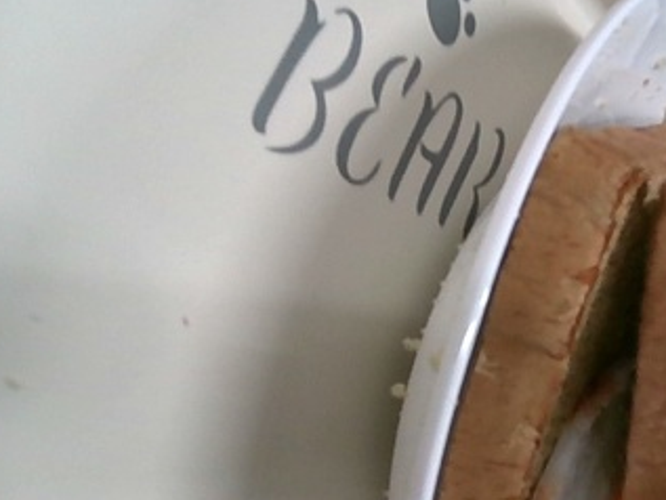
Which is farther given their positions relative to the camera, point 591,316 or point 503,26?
point 503,26

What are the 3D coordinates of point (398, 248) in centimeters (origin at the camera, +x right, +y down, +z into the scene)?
(1.4, 0.0, 17.7)

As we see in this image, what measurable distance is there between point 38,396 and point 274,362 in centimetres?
4.6

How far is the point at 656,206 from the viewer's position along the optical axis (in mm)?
142

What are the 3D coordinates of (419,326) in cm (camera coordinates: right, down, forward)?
(2.0, 1.8, 18.7)

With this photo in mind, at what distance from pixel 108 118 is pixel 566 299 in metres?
0.079

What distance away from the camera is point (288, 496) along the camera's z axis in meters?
0.160

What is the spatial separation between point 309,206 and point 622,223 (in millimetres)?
57

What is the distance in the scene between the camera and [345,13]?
155 millimetres

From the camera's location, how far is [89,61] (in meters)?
0.118

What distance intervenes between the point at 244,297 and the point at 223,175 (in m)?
0.021

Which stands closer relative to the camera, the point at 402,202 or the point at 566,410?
the point at 566,410

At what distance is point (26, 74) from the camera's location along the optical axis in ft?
0.367

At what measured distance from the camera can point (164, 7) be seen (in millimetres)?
126

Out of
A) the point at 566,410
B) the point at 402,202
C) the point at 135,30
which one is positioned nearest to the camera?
the point at 135,30

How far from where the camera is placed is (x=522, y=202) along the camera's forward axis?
145mm

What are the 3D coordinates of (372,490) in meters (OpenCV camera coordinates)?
(0.009, 0.055, 0.182)

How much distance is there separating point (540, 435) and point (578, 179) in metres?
0.047

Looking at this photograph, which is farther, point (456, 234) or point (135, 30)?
point (456, 234)

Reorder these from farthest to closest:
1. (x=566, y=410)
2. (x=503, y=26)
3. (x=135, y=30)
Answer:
(x=503, y=26) > (x=566, y=410) > (x=135, y=30)

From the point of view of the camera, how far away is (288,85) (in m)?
0.146

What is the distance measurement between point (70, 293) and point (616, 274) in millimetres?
91

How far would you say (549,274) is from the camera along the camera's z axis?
0.141 metres
